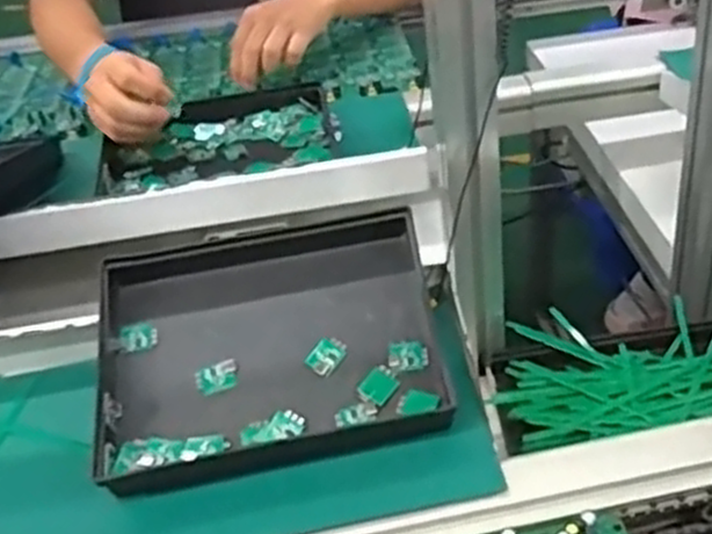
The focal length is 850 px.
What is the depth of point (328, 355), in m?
0.63
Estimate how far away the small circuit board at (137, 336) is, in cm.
59.3
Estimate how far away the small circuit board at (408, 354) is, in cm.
62.9
